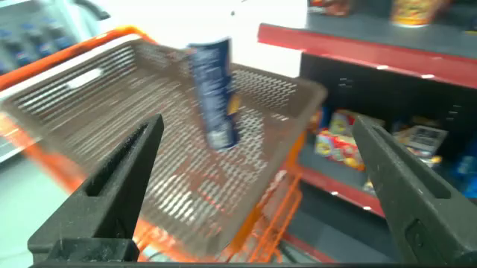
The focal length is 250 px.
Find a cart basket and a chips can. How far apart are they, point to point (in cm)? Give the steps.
Cart basket: pixel (67, 82), depth ≈ 55.5 cm
Chips can: pixel (215, 94), depth ≈ 36.6 cm
Offset in the image plane ≈ 36.3 cm
Depth offset = 55.5 − 36.6 = 18.9 cm
Distance = √(offset in the image plane² + depth offset²) = √(36.3² + 18.9²) = 40.9 cm
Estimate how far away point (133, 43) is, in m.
0.641
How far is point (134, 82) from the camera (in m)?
0.653
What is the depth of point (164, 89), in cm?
62.9
